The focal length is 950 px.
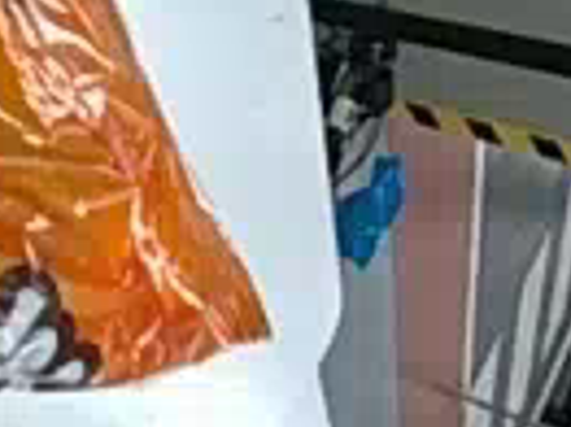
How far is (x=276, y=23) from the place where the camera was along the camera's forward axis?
1.812 ft

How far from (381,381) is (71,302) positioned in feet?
12.702

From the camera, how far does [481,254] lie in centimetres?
494.2

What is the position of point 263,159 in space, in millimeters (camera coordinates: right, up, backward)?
(-15, 33, -589)

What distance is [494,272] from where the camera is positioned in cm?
535.6

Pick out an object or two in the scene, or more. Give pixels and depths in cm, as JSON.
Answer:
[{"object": "bag", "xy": [37, 106], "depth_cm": 22.9}]

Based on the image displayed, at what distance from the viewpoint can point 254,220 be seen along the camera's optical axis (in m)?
0.606

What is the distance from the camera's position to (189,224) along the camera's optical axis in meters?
0.268

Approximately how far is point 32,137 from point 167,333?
7.2cm

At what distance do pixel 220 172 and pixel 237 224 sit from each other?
0.163 feet

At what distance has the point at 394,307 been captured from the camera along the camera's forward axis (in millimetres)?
3907

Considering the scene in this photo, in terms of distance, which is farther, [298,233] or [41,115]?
[298,233]

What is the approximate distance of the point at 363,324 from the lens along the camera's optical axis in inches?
140.85

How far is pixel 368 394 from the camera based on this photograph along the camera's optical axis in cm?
391.2

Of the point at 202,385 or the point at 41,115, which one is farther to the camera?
the point at 202,385

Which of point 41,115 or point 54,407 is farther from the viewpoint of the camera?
point 54,407

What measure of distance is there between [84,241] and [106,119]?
0.032 metres

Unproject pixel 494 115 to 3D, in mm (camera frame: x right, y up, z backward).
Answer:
(582, 274, -2749)
